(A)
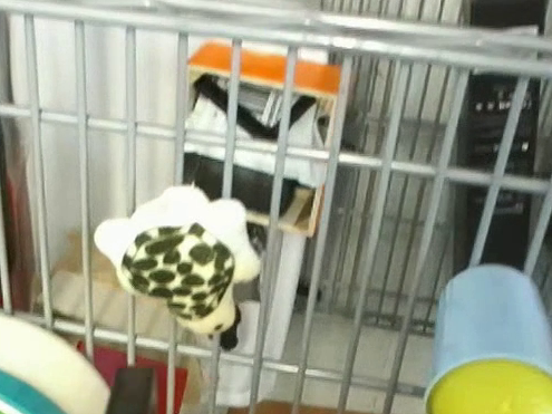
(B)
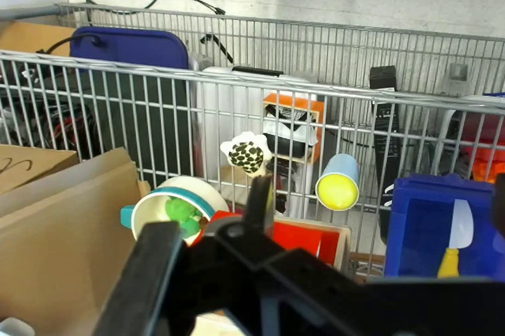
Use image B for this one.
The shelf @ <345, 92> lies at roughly 484 millimetres from the camera.
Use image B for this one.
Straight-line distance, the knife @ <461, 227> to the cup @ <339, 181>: 172 millimetres.
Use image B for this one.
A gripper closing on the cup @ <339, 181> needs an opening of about 45 millimetres.
